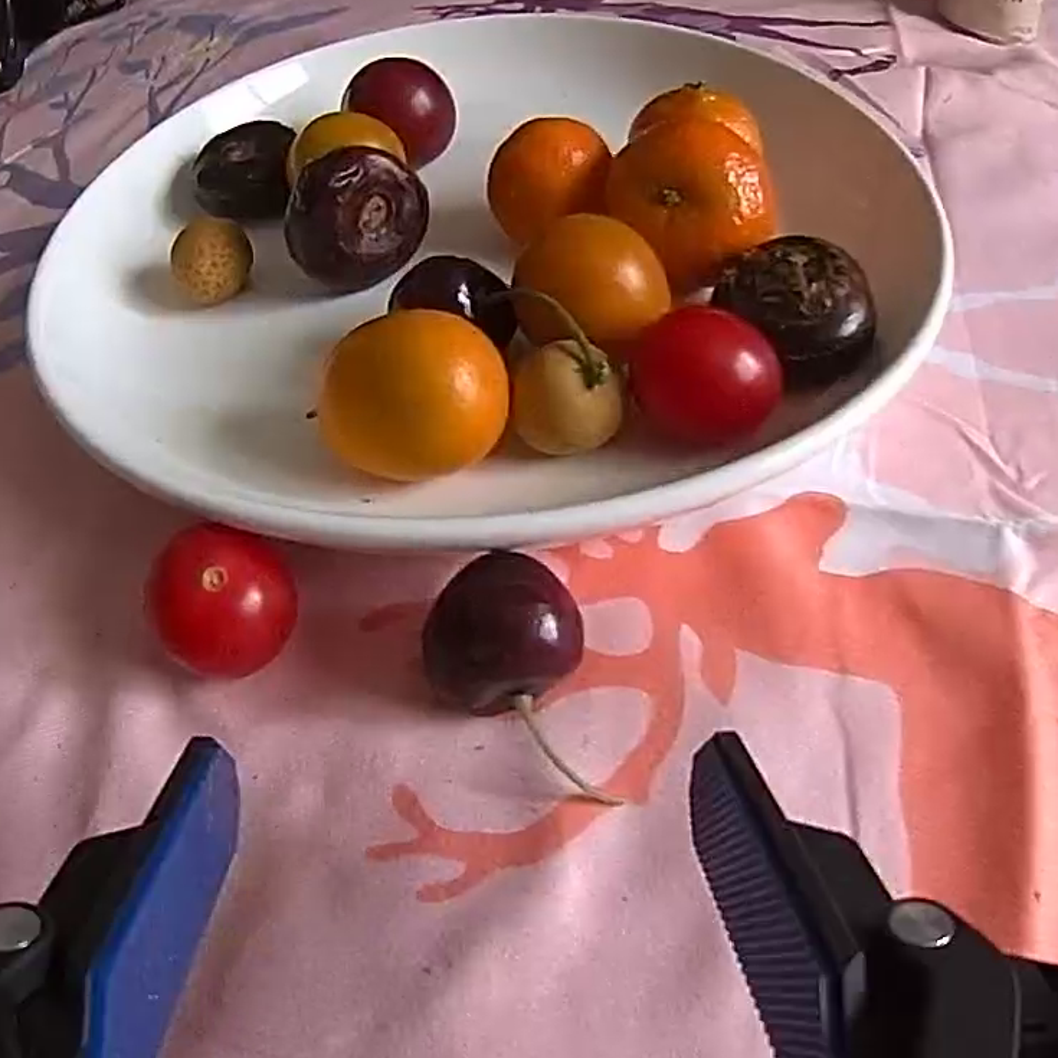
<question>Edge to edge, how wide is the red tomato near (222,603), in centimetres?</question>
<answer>3</answer>
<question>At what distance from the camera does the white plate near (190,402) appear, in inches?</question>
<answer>9</answer>
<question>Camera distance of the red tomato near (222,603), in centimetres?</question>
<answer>16</answer>
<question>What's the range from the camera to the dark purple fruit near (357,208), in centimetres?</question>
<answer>22</answer>
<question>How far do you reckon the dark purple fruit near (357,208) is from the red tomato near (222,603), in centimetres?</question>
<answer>12</answer>
